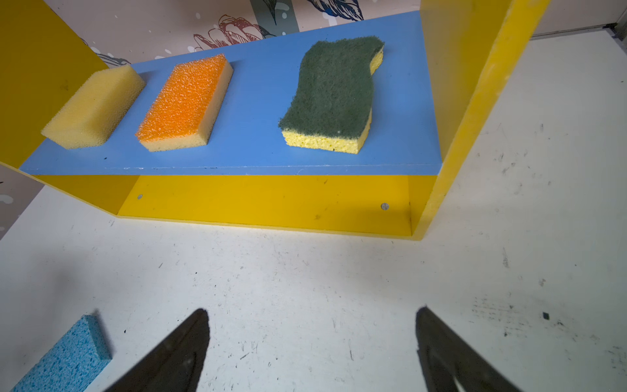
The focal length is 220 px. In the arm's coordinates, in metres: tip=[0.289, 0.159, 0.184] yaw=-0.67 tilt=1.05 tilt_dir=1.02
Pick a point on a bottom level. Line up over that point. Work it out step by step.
Bottom level: pixel (263, 200)
Where the gripper would land: (346, 335)
Gap right in the picture ≈ -0.112 m
Gap up in the picture ≈ 0.165 m
Picture right, in the arm's axes = (cos(yaw), sin(yaw)) = (cos(-0.67), sin(-0.67)) = (0.784, -0.621)
Picture up, in the arm's axes = (-sin(yaw), cos(yaw)) = (0.621, 0.784)
Move = gap right * picture right + gap up * picture up = -0.112 * (0.784, -0.621) + 0.165 * (0.621, 0.784) = (0.015, 0.199) m
Target = tip + move = (0.289, 0.159) + (0.015, 0.199) = (0.304, 0.358) m
Length of the move = sqrt(0.015^2 + 0.199^2) = 0.200 m
Lined up already (within 0.02 m)? 0.200 >= 0.02, so no
